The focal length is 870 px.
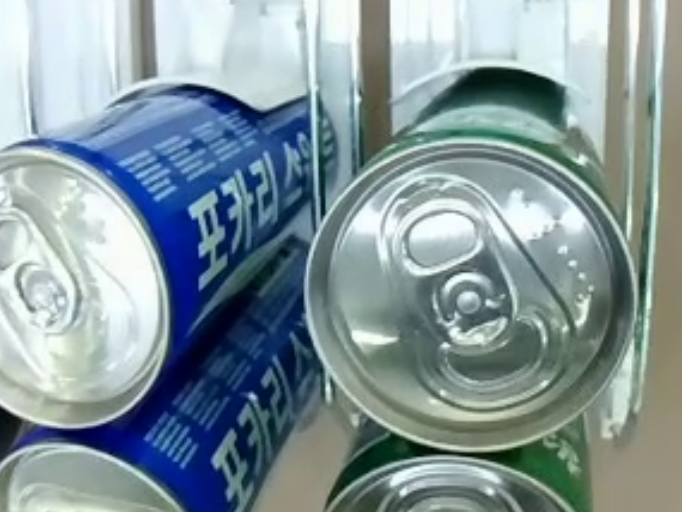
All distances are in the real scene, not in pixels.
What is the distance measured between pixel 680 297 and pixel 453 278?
16.5 cm

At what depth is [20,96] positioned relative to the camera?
11.23 inches

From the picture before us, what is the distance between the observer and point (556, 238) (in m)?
0.123

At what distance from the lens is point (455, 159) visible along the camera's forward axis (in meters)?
0.123

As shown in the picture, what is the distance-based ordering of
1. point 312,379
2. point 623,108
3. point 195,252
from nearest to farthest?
point 195,252 < point 312,379 < point 623,108

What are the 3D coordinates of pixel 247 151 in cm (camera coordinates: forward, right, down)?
(18.8, -2.1, -2.3)

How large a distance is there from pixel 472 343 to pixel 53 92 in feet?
0.671

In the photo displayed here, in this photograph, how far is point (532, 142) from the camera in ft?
0.419

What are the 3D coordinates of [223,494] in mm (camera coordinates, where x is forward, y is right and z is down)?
(166, -24, 46)

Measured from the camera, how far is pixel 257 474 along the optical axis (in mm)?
183

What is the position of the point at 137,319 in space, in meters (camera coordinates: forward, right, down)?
(0.143, -0.034, 0.010)

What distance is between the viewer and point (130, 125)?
16.5 centimetres

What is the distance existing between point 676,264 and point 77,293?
19.1cm

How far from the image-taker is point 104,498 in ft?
0.511

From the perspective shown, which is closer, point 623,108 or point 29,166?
point 29,166

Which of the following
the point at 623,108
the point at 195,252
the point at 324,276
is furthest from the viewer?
the point at 623,108

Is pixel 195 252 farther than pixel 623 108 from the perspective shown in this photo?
No

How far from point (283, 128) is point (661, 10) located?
0.385ft

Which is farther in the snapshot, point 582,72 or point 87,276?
point 582,72

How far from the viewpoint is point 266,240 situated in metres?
0.195

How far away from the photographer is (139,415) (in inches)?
6.44

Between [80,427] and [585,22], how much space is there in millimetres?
178

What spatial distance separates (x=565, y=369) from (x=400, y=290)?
2.8 cm
